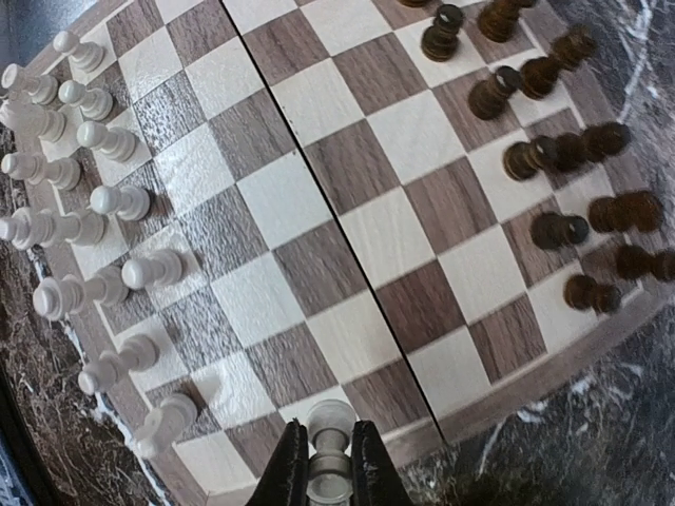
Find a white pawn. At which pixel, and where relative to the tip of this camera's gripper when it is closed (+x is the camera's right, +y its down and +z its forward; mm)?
[331, 420], offset (1, -8, -5)

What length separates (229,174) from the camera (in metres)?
0.140

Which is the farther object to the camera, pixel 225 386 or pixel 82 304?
pixel 225 386

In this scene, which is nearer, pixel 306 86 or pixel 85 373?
pixel 85 373

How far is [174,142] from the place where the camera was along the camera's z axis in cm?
14.1

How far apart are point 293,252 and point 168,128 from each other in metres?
0.078

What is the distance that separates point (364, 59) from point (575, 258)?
0.123 metres

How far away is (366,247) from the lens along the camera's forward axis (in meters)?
0.137

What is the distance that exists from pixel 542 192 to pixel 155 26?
0.193m

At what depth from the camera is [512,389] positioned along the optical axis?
136 millimetres

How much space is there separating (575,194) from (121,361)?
0.661ft

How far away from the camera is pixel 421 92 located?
0.435ft

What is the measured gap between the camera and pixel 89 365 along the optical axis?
0.111 meters

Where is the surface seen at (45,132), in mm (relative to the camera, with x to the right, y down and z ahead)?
(-141, -61, 136)

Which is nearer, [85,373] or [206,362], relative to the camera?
[85,373]

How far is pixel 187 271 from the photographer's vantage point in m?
0.144

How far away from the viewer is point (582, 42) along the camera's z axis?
0.086 m

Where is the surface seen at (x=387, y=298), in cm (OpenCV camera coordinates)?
(2.3, 1.7, 13.8)
